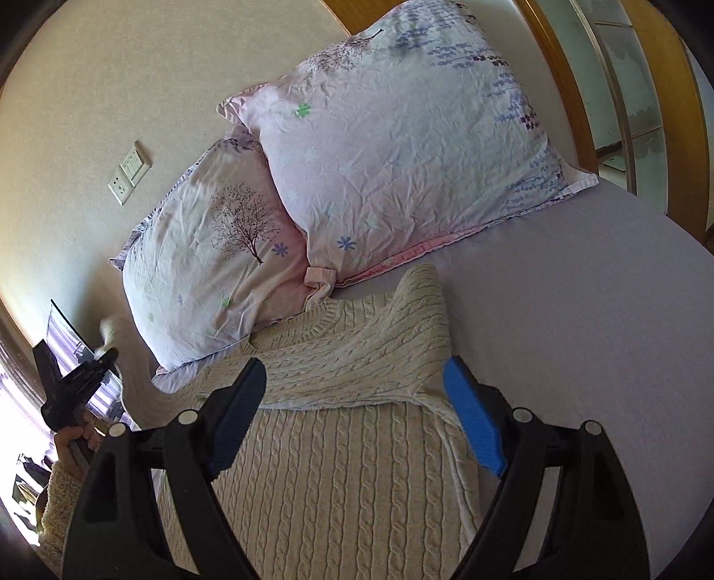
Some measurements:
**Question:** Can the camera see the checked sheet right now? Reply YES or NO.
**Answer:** NO

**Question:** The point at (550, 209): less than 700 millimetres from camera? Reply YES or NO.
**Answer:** YES

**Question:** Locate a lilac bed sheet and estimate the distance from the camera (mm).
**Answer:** (580, 321), 180 millimetres

